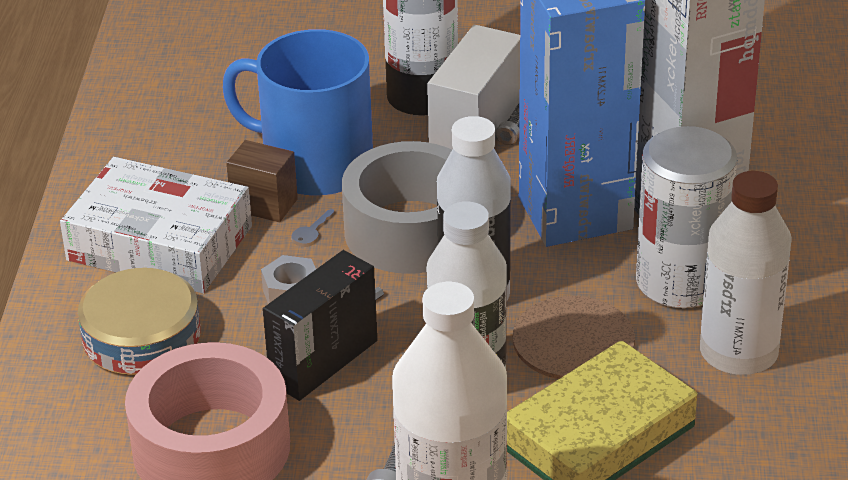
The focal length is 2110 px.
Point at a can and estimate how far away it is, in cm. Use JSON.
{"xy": [681, 211], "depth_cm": 147.8}
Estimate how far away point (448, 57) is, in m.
1.68
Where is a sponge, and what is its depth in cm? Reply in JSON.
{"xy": [601, 418], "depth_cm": 140.5}
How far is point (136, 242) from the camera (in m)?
1.56
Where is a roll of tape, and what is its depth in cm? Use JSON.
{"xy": [388, 186], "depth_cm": 163.2}
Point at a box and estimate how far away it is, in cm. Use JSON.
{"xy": [579, 115], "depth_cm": 152.9}
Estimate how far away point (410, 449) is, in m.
1.28
